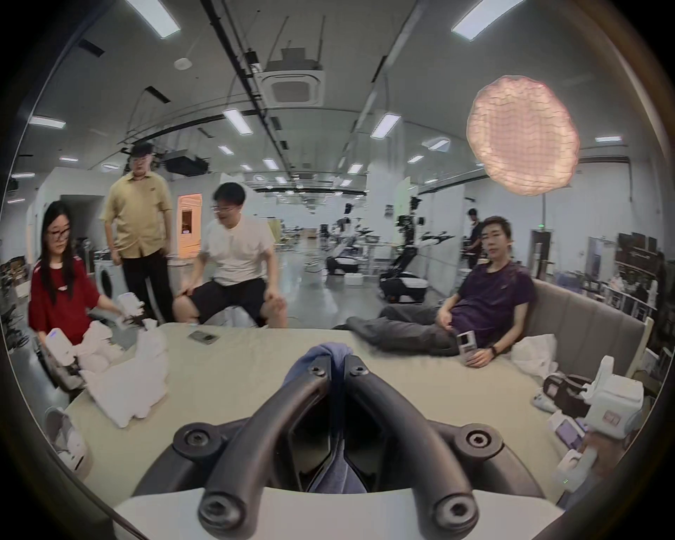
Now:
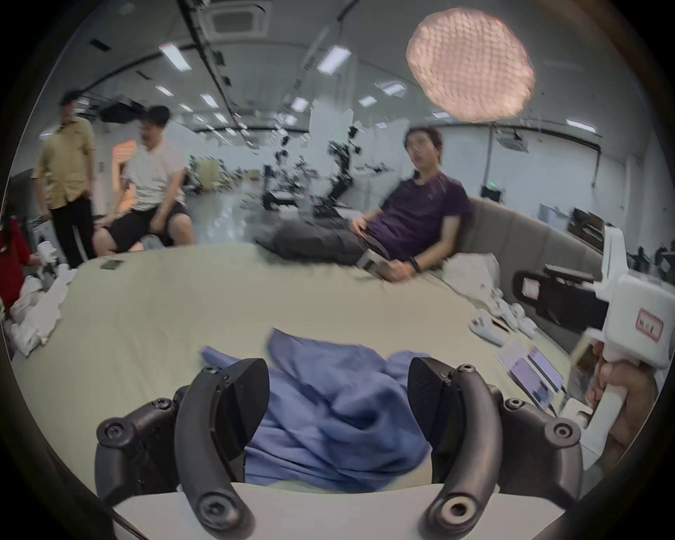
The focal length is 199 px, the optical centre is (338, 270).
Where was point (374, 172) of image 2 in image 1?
[437, 241]
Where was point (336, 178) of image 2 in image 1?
[401, 248]
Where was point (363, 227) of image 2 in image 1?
[449, 321]
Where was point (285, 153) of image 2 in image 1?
[348, 220]
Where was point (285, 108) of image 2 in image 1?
[340, 171]
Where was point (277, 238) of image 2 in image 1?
[382, 336]
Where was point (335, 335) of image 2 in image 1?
[441, 422]
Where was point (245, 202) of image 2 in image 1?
[309, 265]
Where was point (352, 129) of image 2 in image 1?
[414, 199]
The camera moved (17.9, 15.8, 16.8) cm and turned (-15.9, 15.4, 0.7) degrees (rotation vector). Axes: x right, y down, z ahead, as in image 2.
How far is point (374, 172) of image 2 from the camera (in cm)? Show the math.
Match in image 1: (437, 241)
Lens distortion: too large to triangulate
Depth by eye ≈ 245.1 cm
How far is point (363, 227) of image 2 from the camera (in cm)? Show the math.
Match in image 1: (449, 321)
Lens distortion: too large to triangulate
Depth by eye ≈ 80.9 cm
